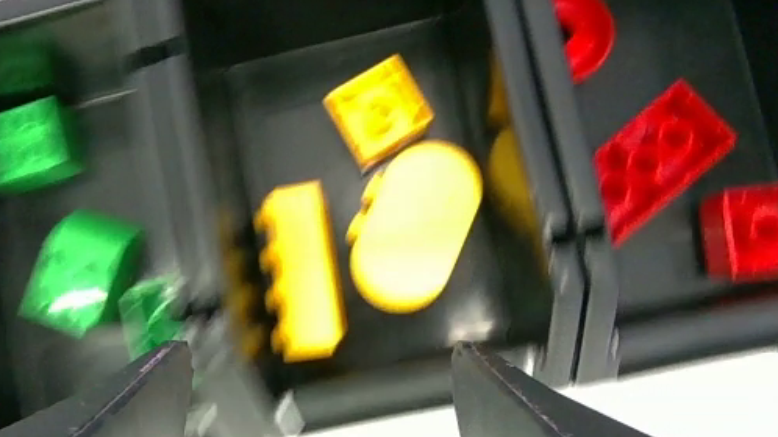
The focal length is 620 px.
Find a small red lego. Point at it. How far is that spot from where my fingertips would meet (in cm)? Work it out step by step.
Where the fingertips would meet: at (318, 355), depth: about 14.9 cm
Small red lego: at (675, 139), depth: about 24.3 cm
Forward = object depth - fingertip depth = 24.3 - 14.9 = 9.4 cm
Right of the fingertips: about 14.3 cm
Down from the fingertips: about -7.2 cm
Straight-line distance = sqrt(forward^2 + right^2 + down^2) = sqrt(9.4^2 + 14.3^2 + (-7.2)^2) = 18.6 cm
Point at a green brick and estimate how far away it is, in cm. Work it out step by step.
Location: (22, 145)
Edge pixels: (12, 109), (36, 188)
Size in pixels = sqrt((36 - 12)^2 + (188 - 109)^2) = 83 px
Real size: about 3.6 cm
Distance from the camera = focal length * real size / size in pixels = 620 * 3.6 / 83 = 26.9 cm
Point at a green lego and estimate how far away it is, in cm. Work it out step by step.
Location: (89, 256)
Edge pixels: (62, 330), (104, 217)
Size in pixels = sqrt((104 - 62)^2 + (330 - 217)^2) = 121 px
Real size: about 5.2 cm
Distance from the camera = focal length * real size / size in pixels = 620 * 5.2 / 121 = 26.6 cm
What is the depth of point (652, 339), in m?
0.217
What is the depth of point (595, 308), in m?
0.193
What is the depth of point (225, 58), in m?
0.274
